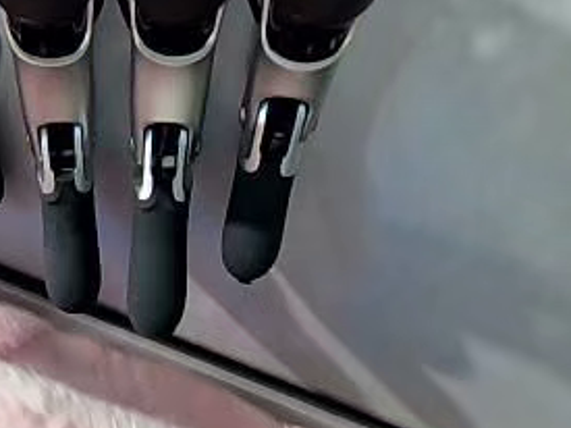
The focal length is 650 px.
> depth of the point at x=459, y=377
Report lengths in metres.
Roughly 0.232 metres
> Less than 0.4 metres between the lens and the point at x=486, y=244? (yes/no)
Yes
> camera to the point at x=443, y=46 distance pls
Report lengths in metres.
Roughly 0.151 metres
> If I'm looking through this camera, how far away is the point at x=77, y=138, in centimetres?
Roughly 14.1 centimetres
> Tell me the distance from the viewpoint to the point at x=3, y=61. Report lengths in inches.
Roughly 5.7 inches
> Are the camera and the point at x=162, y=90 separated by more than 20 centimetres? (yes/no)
No
